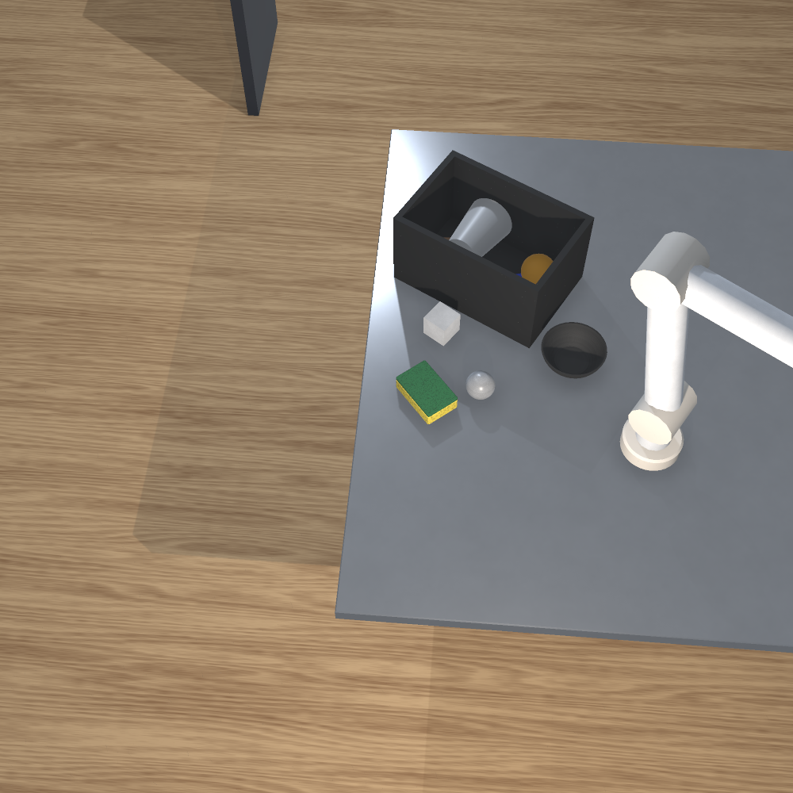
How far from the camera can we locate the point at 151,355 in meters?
3.099

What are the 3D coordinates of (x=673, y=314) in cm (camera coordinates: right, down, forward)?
(40.3, -11.9, 168.2)

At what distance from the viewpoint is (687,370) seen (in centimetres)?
209.3

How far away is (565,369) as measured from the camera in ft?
6.860

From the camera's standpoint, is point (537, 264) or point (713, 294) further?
point (537, 264)

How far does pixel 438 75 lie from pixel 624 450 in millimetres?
2028

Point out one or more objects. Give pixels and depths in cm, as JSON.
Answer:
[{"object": "bowl", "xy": [573, 350], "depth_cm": 211.4}, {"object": "block", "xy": [442, 323], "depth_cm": 209.5}]

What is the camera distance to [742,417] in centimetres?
204.0

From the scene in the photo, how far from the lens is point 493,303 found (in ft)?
6.829

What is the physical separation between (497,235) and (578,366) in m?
0.288

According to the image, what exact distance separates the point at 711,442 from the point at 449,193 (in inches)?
26.80

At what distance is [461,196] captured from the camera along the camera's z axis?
222.3 cm

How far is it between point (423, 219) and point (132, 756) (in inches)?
52.59

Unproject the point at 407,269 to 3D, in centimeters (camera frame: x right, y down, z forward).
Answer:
(2.2, -23.8, 216.3)

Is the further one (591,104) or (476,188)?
(591,104)

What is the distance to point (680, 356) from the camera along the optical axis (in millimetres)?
1766

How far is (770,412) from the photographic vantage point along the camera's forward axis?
204.4 centimetres

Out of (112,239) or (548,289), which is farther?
(112,239)
